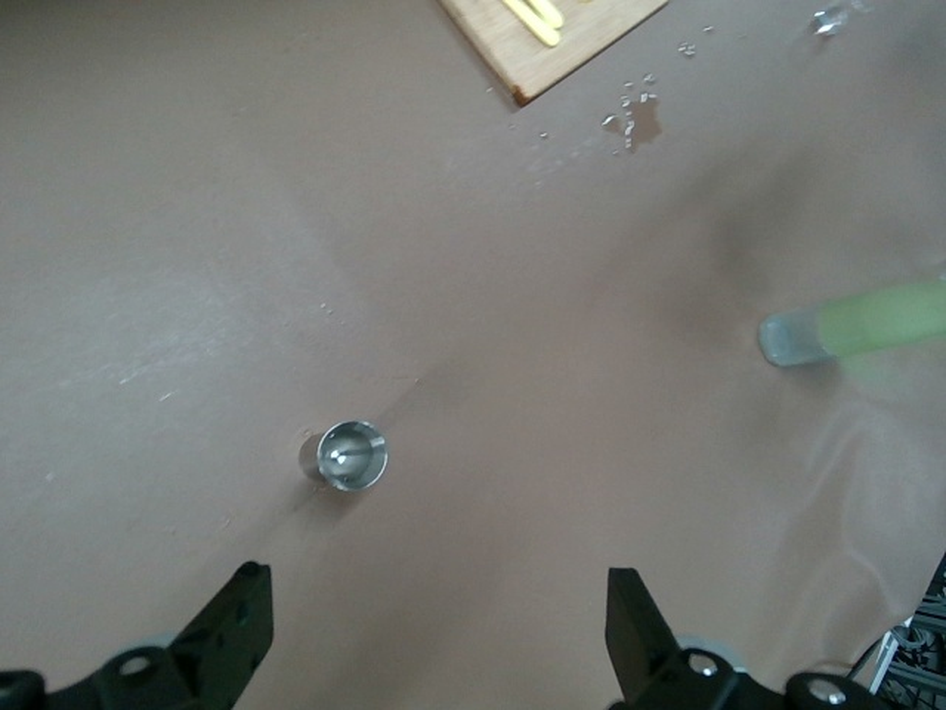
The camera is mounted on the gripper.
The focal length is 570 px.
fingertips—the small metal cup at pixel (x=352, y=447) distance?
=> 257 mm
